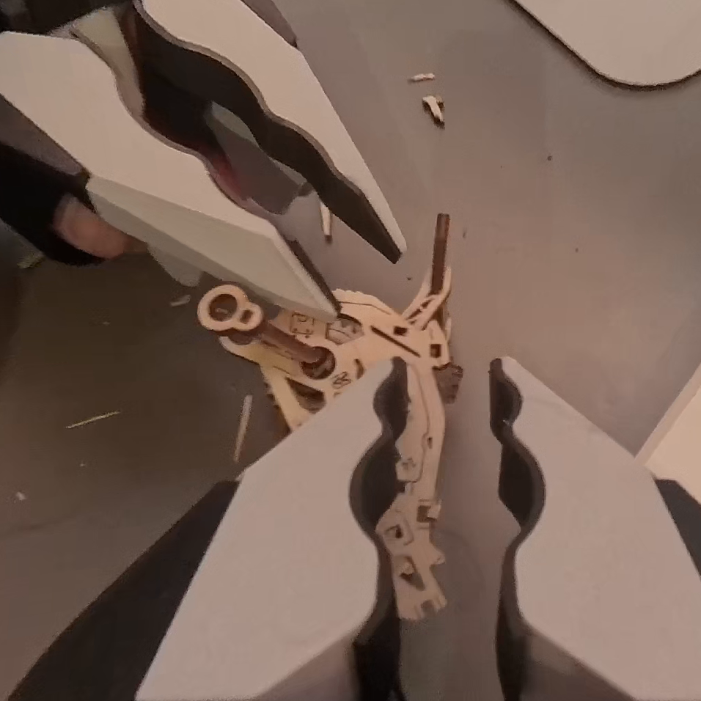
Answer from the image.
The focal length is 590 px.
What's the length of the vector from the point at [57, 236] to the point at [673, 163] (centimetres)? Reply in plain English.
The distance of the point at [57, 236] from the point at [673, 163] is about 21.9 centimetres.
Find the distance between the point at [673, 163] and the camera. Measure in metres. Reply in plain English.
The point at [673, 163] sits 0.229 metres from the camera.
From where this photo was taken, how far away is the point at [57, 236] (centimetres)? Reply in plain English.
The camera sees the point at [57, 236] at a depth of 19.0 centimetres.
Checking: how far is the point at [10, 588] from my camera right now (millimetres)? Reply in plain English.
In this image, the depth of the point at [10, 588] is roughly 219 millimetres.
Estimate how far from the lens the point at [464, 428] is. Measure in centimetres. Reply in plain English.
From the lens, the point at [464, 428] is about 19.9 centimetres away.
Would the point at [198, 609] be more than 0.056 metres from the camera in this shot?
yep
